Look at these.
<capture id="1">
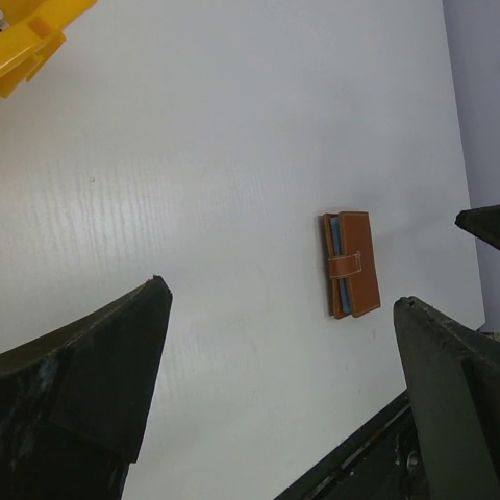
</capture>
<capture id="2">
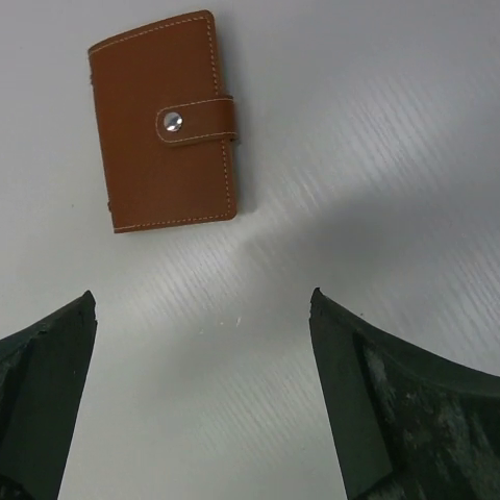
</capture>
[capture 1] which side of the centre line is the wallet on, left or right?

Right

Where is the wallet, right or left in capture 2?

Left

